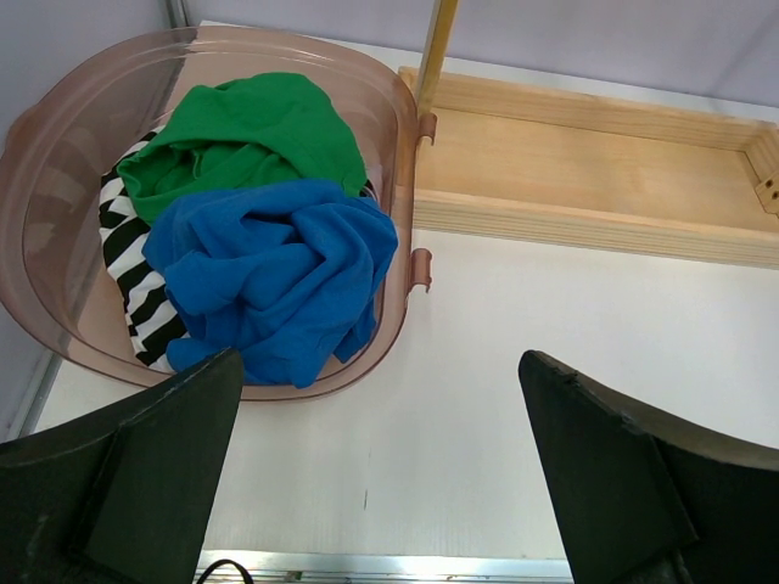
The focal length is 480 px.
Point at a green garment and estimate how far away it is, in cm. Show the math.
Pixel: (265, 128)
Edge pixels: (123, 160), (350, 129)
Apparent span = √((350 − 123)² + (160 − 129)²) = 229 px
Physical span ≈ 21.0 cm
Distance = focal length × physical span ÷ apparent span = 480 × 21.0 ÷ 229 = 44.0 cm
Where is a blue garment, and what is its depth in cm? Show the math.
Pixel: (274, 270)
Edge pixels: (262, 187), (288, 382)
Apparent span = √((288 − 262)² + (382 − 187)²) = 197 px
Physical span ≈ 14.4 cm
Distance = focal length × physical span ÷ apparent span = 480 × 14.4 ÷ 197 = 35.1 cm
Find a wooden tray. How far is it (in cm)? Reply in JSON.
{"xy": [531, 163], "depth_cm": 64.2}
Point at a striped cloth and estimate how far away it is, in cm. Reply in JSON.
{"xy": [152, 319], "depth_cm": 39.9}
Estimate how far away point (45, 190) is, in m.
0.410
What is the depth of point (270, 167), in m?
0.408
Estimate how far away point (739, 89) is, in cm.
79.5
